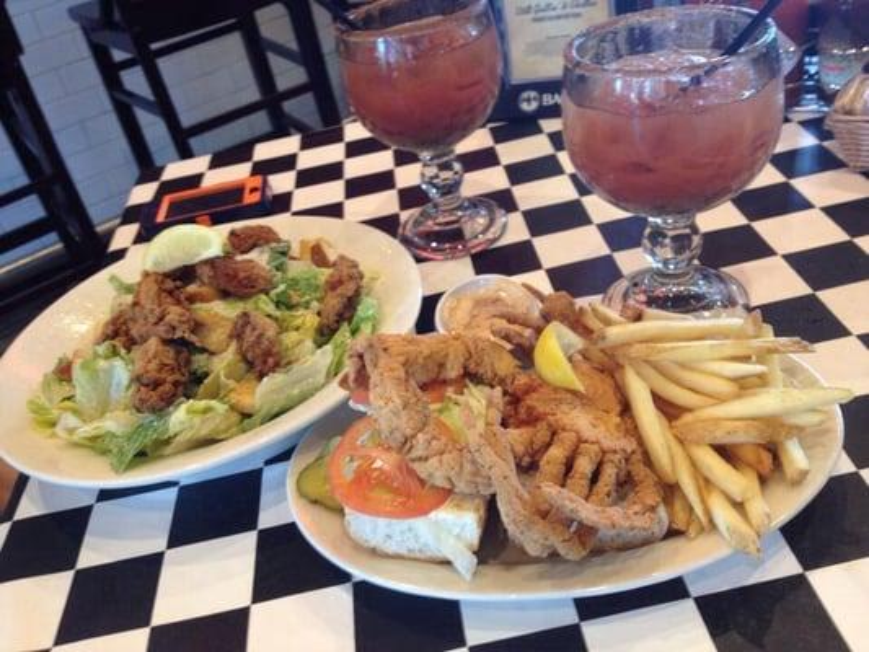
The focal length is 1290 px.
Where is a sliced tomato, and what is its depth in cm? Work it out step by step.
Pixel: (379, 478)
Endpoints: (336, 449), (432, 511)
Size in pixels = √((432 - 336)² + (511 - 449)²) = 114 px
Physical size ≈ 6.0 cm
Distance = focal length · physical size / size in pixels = 1290 · 6.0 / 114 = 67.9 cm
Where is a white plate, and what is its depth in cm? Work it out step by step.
Pixel: (551, 574)
Endpoints: (326, 555), (825, 481)
Size in pixels = √((825 - 326)² + (555 - 481)²) = 504 px
Physical size ≈ 25.2 cm
Distance = focal length · physical size / size in pixels = 1290 · 25.2 / 504 = 64.5 cm
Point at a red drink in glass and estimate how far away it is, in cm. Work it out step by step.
Pixel: (672, 136)
Endpoints: (672, 8), (672, 308)
Size in pixels = 308 - 8 = 300 px
Physical size ≈ 18.3 cm
Distance = focal length · physical size / size in pixels = 1290 · 18.3 / 300 = 78.7 cm
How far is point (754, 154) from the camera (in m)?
0.783
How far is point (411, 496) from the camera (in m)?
0.661
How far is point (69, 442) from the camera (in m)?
0.798
